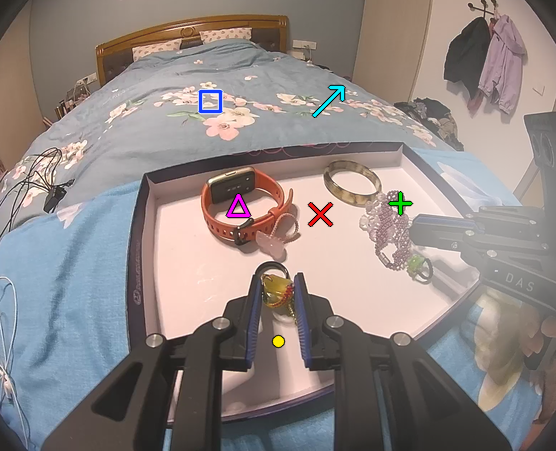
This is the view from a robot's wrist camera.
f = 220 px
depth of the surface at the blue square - 19 inches
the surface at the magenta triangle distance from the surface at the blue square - 18 inches
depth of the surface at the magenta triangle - 7 inches
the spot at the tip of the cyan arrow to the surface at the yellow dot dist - 42 inches
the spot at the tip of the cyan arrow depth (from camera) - 34 inches
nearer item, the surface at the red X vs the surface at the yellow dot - the surface at the yellow dot
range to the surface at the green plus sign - 7 inches
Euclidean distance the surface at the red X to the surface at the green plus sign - 3 inches
